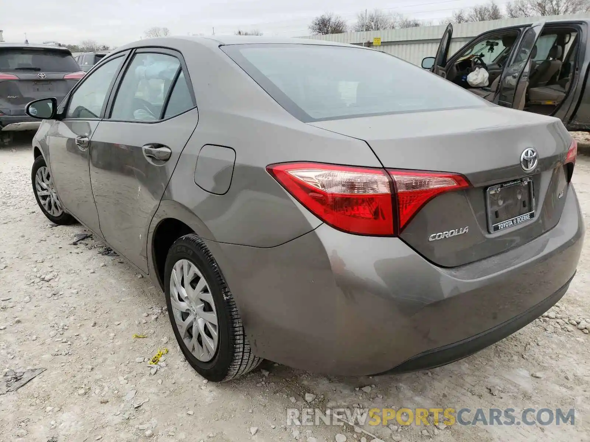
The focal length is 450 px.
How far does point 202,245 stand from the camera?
6.31 ft

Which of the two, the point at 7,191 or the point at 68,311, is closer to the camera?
the point at 68,311

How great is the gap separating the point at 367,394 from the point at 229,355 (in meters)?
0.68

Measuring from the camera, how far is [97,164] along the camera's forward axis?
9.08ft

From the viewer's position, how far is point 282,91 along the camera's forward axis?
72.5 inches

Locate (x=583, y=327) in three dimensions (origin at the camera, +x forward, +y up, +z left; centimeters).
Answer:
(255, -60, -164)

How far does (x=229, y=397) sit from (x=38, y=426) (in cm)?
81

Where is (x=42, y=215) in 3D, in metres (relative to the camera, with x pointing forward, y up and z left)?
(4.71, 0.06, 2.66)

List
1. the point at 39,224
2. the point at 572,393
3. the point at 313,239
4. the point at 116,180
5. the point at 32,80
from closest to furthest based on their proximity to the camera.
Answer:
the point at 313,239 < the point at 572,393 < the point at 116,180 < the point at 39,224 < the point at 32,80

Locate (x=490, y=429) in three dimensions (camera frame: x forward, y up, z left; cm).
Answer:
(187, -87, -82)

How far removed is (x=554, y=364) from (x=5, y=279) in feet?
11.7

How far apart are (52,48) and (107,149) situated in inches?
280

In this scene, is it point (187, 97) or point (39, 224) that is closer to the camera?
point (187, 97)

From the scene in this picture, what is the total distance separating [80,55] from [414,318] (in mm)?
19109

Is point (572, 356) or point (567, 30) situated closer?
point (572, 356)

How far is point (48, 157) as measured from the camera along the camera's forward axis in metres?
3.77

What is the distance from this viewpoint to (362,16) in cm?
4016

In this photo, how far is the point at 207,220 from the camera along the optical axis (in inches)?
71.6

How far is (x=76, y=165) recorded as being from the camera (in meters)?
3.14

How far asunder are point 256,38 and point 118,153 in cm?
99

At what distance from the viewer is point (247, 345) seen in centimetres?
190

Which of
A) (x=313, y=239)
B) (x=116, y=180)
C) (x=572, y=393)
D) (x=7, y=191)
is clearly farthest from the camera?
(x=7, y=191)

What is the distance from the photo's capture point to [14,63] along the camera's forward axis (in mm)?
7891
